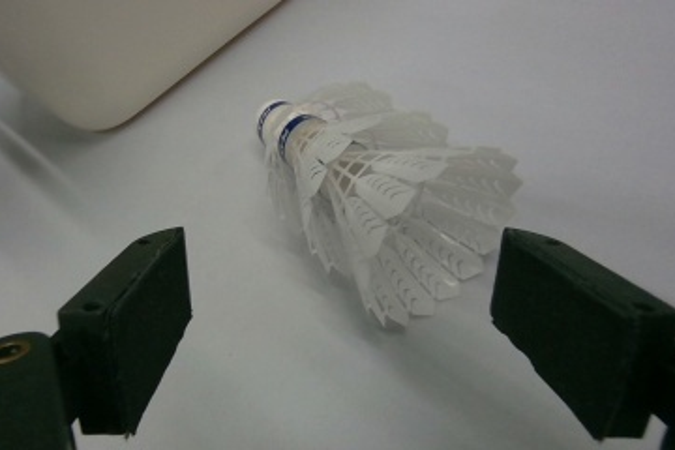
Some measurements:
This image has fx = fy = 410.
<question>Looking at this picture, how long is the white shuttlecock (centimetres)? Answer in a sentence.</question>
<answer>It measures roughly 10.0 centimetres.</answer>
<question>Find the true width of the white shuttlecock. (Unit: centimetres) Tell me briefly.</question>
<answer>Just about 6.5 centimetres.</answer>
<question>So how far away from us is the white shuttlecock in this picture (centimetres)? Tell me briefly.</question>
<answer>Approximately 11.2 centimetres.</answer>
